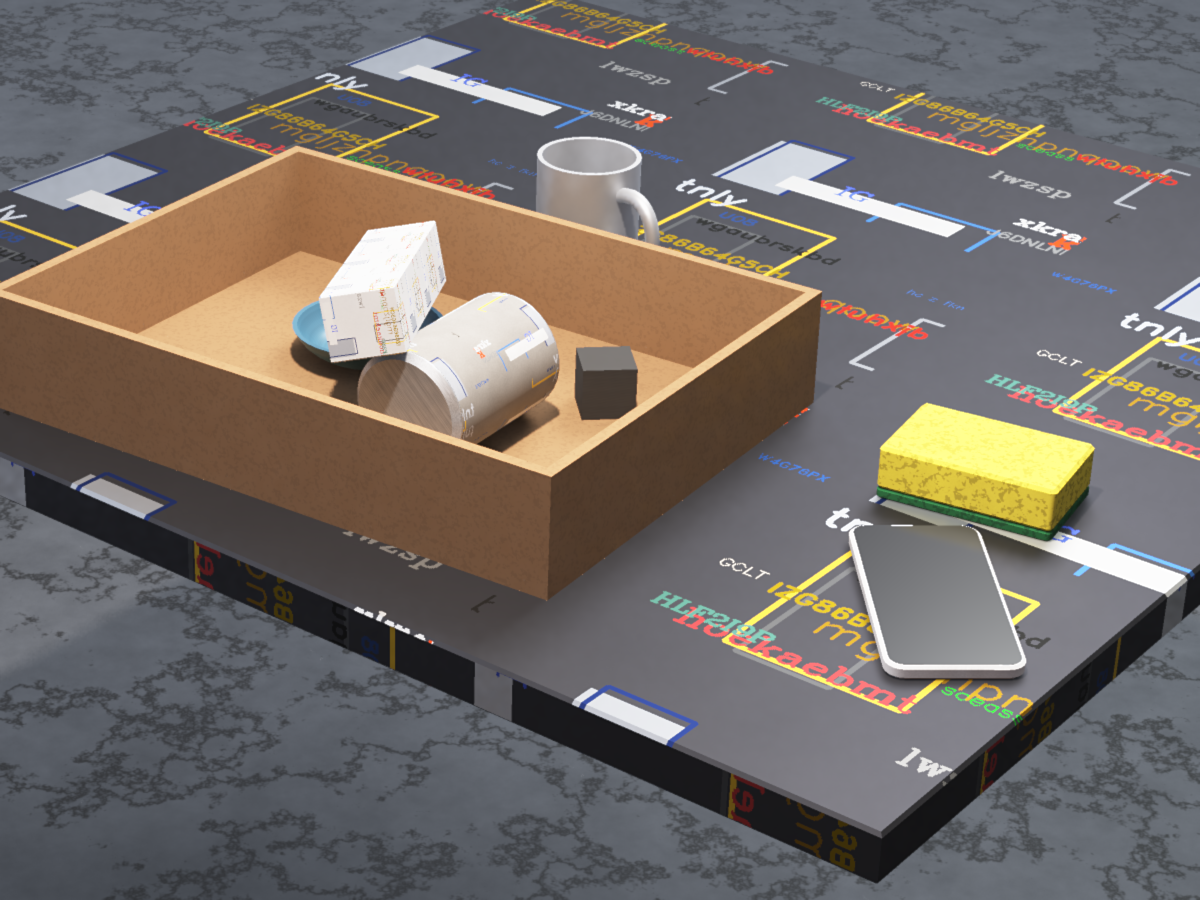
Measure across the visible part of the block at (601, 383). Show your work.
Actual span ~ 3.7 cm
Endpoints: (575, 383), (636, 383)
Span in the image = 636 - 575 = 61 px
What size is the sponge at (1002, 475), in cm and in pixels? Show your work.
Actual span ~ 12.0 cm
Endpoints: (882, 446), (1085, 496)
Span in the image = sqrt((1085 - 882)**2 + (496 - 446)**2) = 209 px
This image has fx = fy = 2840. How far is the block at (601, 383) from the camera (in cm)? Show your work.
Distance from the camera = focal length * actual span / span in the image = 2840 * 3.7 / 61 = 172.3 cm
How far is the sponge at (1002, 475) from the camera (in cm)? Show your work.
Distance from the camera = focal length * actual span / span in the image = 2840 * 12.0 / 209 = 163.1 cm
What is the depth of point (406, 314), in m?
1.623
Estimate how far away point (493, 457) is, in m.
1.505
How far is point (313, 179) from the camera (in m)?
1.894
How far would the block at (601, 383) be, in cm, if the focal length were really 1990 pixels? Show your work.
Distance from the camera = focal length * actual span / span in the image = 1990 * 3.7 / 61 = 120.7 cm
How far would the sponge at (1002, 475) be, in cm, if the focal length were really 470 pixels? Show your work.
Distance from the camera = focal length * actual span / span in the image = 470 * 12.0 / 209 = 27.0 cm
